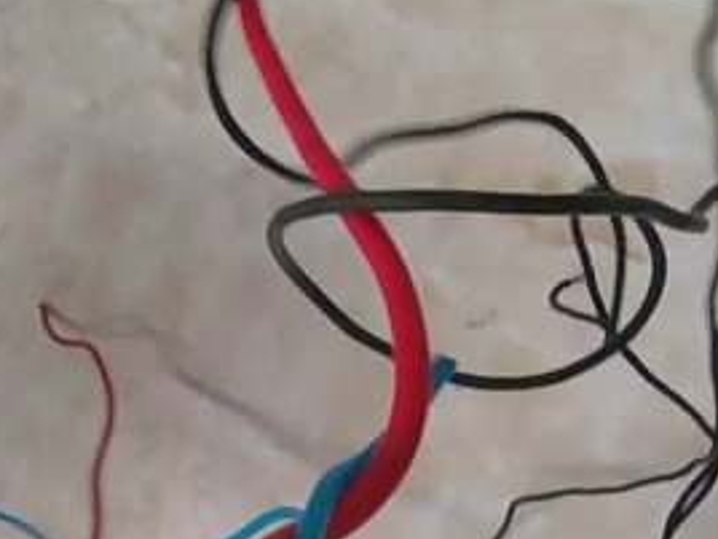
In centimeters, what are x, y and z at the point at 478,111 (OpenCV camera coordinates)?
(3.7, -4.8, 34.3)

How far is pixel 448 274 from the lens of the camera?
33.0 centimetres

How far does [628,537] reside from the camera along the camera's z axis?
265 mm

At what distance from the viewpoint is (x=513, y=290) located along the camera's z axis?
313mm

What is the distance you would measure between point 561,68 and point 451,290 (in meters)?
0.073

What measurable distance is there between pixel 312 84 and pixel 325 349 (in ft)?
0.344

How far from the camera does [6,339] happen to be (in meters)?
0.482

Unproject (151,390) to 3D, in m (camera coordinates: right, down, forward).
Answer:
(-0.080, 0.047, 0.403)

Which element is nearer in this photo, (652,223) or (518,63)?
(652,223)

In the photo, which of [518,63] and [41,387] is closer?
[518,63]

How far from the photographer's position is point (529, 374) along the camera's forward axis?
0.300m

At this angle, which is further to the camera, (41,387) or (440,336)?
(41,387)

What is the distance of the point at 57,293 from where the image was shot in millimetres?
467

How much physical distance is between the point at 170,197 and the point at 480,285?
0.163 metres

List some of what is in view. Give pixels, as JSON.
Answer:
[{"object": "red cable", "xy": [397, 301]}, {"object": "blue cable", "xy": [314, 526]}]

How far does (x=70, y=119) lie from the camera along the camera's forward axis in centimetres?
50.4

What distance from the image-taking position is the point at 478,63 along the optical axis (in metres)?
0.350

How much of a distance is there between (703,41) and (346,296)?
0.130 meters
